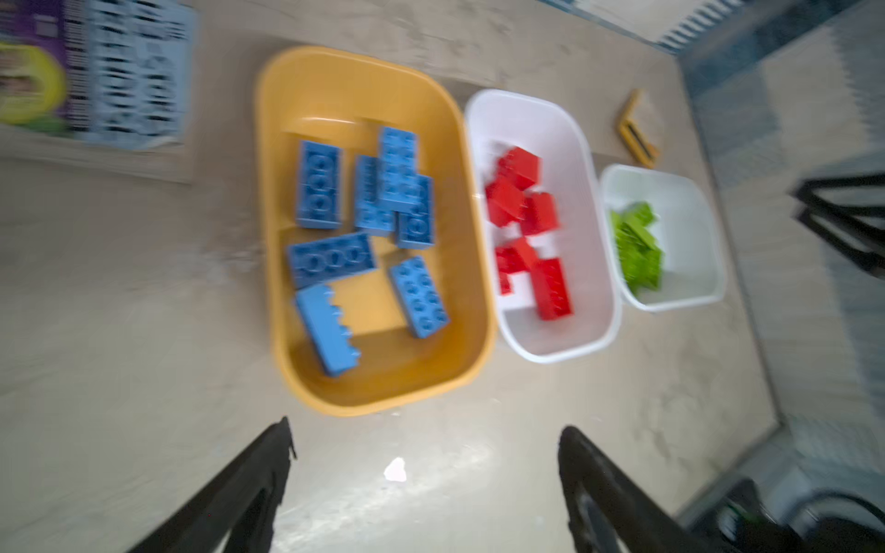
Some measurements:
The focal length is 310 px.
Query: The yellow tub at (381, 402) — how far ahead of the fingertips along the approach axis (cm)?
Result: 8.2 centimeters
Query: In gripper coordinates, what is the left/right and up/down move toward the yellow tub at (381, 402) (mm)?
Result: left: 26 millimeters, down: 76 millimeters
